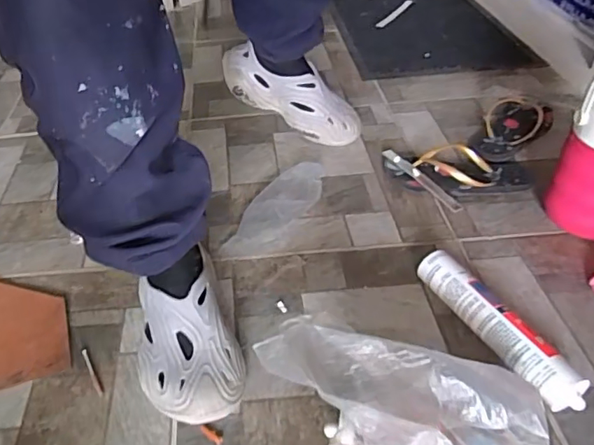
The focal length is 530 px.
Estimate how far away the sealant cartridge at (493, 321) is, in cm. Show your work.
Opposite edges: (426, 256), (583, 410)
Real size: about 25.9 cm
Size in pixels = sqrt((583 - 426)^2 + (410 - 256)^2) = 220 px
Depth = focal length * real size / size in pixels = 530 * 25.9 / 220 = 62.4 cm
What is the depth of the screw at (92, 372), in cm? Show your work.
Opposite edges: (82, 348), (102, 396)
Real size: about 6.3 cm
Size in pixels = sqrt((102 - 82)^2 + (396 - 348)^2) = 52 px
Depth = focal length * real size / size in pixels = 530 * 6.3 / 52 = 64.2 cm
